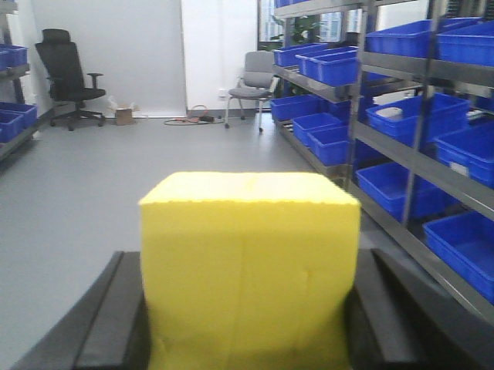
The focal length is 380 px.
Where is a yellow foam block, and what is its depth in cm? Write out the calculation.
Pixel: (252, 231)
Edge pixels: (142, 270), (355, 270)
Span in pixels = 355 - 142 = 213 px
Physical span ≈ 4.8 cm
Depth = focal length * physical span / span in pixels = 380 * 4.8 / 213 = 8.6 cm
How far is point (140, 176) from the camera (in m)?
2.994
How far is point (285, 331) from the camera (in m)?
0.089
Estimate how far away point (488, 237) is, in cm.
176.7
